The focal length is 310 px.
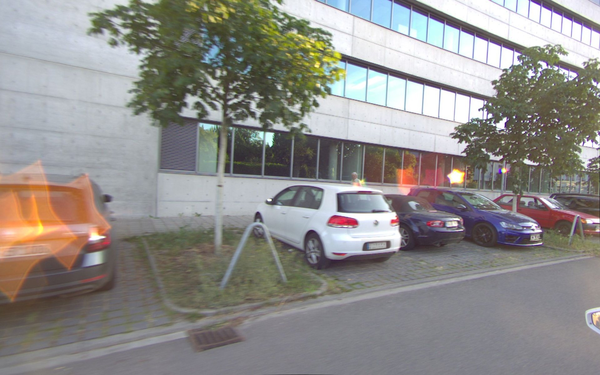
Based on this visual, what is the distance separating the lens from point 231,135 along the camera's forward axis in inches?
445

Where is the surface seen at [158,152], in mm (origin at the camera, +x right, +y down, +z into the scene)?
(-4737, -1190, 10159)

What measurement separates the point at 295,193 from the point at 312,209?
2.50ft

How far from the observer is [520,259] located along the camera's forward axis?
6970 mm

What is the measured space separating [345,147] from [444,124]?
7132 mm

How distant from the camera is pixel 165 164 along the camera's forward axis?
10.3 meters

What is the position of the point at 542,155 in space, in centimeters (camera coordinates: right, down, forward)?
(772, -105, 988)

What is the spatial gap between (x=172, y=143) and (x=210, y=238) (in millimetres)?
4934

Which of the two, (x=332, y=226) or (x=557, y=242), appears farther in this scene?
(x=557, y=242)

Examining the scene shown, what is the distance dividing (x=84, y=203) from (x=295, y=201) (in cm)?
363

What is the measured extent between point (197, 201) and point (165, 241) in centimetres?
422

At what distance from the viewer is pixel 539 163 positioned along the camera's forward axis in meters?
9.84

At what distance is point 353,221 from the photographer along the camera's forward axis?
5.22 metres

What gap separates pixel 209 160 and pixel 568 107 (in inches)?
1008

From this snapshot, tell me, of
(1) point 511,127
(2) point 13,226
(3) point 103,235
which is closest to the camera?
(2) point 13,226

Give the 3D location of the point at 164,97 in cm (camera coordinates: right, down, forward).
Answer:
(-202, -131, 451)

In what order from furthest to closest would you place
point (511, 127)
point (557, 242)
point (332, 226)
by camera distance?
point (511, 127) > point (557, 242) > point (332, 226)

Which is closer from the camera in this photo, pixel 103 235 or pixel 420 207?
pixel 103 235

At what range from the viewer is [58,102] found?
27.7 ft

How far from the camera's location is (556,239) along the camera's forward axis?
30.1 feet

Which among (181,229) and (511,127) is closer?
(181,229)

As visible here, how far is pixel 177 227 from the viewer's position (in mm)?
7965

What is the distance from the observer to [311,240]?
214 inches
